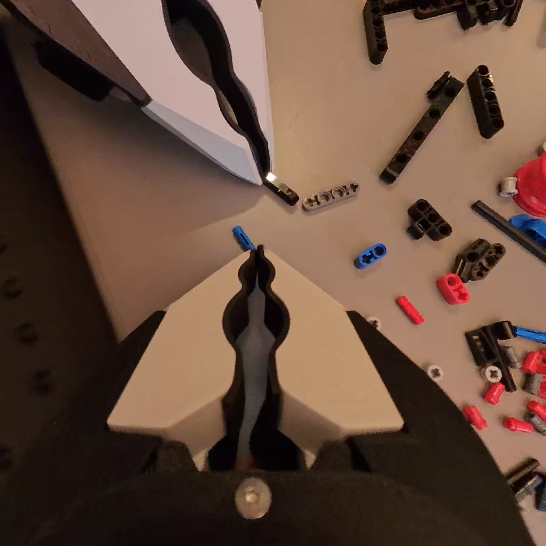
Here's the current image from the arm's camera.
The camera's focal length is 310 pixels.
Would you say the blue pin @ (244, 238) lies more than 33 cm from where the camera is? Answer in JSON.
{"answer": false}
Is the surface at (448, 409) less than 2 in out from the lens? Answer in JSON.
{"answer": false}
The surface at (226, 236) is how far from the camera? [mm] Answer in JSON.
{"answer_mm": 161}
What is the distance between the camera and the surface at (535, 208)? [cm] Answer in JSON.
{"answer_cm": 16.8}
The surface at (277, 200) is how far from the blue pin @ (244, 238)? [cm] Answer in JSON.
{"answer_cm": 2.8}
